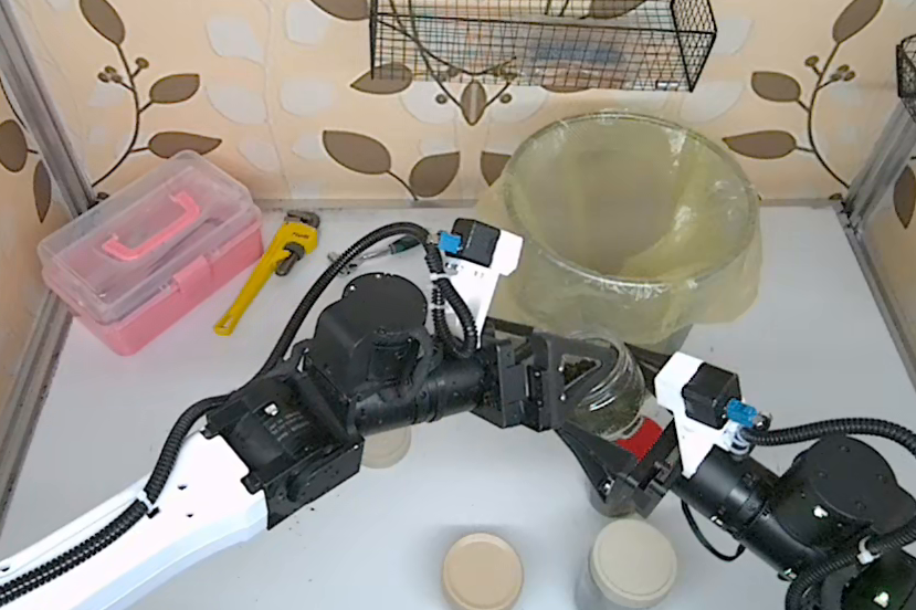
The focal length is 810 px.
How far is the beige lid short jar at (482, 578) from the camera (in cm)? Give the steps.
Actual size ≈ 8.5 cm
Edges: (440, 578), (525, 578)
Size in pixels = 525 − 440 = 85 px
Depth = focal length × actual size / size in pixels = 810 × 8.5 / 85 = 81.0 cm
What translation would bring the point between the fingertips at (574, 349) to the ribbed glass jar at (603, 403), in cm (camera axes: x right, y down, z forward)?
1.4, 3.7, -4.4
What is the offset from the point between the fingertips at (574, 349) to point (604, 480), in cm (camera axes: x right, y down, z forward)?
1.8, 9.8, -3.1
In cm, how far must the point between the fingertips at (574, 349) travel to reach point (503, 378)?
10.9
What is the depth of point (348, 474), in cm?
54.2
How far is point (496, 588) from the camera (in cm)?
80.3
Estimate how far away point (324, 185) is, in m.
1.236
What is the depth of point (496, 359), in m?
0.570
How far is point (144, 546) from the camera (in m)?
0.458
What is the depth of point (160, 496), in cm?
47.5
